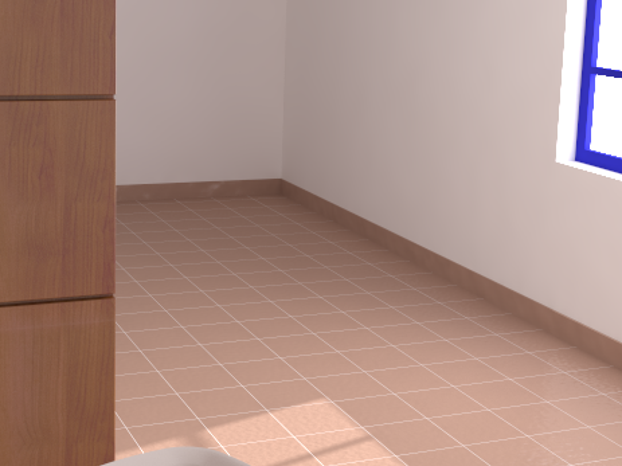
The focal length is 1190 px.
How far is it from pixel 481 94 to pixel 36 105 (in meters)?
3.35

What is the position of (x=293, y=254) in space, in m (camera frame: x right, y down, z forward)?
(-0.09, 0.11, 6.10)

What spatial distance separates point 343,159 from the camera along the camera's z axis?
6754 millimetres

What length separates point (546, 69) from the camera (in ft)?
15.9

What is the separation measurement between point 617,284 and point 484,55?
4.32 feet

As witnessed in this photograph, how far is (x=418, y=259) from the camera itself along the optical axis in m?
5.96

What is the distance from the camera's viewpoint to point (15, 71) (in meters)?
2.23

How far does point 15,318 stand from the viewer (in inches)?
91.9

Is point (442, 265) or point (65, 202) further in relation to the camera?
point (442, 265)

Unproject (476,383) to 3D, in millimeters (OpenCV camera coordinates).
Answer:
(598, 543, 4312)

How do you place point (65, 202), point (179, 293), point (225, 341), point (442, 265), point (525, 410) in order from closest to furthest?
point (65, 202), point (525, 410), point (225, 341), point (179, 293), point (442, 265)

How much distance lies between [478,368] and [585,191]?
2.73ft

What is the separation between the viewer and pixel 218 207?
283 inches

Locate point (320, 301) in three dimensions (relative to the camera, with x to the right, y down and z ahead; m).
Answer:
(0.04, 0.30, 5.28)

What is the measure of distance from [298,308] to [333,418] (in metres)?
1.26

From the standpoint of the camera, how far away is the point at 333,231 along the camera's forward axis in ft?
21.8

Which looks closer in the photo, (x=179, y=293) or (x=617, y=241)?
(x=617, y=241)

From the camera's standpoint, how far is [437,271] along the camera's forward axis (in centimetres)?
579

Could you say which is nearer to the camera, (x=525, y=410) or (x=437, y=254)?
(x=525, y=410)

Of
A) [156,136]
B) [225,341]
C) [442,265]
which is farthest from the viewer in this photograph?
[156,136]

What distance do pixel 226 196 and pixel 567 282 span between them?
3148 mm

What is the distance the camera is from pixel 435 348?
4.69m

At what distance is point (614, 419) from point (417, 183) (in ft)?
7.18
